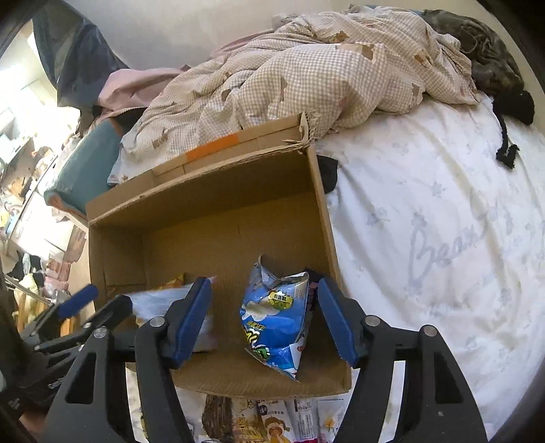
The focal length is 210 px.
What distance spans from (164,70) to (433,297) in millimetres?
1186

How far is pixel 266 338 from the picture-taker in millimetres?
154

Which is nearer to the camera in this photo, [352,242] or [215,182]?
[215,182]

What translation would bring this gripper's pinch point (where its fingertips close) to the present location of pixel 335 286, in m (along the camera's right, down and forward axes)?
(0.036, -0.006, -0.028)

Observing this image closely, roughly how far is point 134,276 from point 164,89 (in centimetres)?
58.2

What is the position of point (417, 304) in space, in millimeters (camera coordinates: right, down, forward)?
(165, 83, 170)

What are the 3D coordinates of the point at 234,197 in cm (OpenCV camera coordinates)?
(-3.1, -3.0, 21.7)

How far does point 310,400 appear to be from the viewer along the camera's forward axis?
161 mm

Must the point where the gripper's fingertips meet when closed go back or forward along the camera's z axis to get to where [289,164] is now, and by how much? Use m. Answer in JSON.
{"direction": "forward", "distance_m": 0.030}

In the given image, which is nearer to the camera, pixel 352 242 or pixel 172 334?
pixel 172 334

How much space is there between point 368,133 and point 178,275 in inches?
15.12

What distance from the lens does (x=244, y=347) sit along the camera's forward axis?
0.712ft

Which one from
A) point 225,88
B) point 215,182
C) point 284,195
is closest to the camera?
point 215,182

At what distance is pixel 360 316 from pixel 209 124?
468 mm

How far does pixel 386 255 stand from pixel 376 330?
0.173 metres

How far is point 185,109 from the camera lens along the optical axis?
519 millimetres

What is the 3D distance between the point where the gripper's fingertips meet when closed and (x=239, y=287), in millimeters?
118

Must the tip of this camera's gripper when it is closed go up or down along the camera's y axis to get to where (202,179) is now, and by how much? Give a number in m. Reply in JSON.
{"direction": "up", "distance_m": 0.075}

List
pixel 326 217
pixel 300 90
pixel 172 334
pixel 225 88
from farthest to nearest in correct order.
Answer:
pixel 225 88
pixel 300 90
pixel 326 217
pixel 172 334

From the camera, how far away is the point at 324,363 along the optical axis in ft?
0.512

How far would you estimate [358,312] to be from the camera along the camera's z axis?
0.262 feet

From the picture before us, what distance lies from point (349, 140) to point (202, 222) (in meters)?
0.278

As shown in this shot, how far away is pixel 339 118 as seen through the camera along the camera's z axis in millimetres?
320

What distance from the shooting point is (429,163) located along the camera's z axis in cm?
24.0

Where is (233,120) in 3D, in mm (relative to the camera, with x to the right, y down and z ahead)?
(-65, -224, 400)

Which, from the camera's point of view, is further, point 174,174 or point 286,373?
point 174,174

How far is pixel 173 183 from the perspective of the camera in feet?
0.532
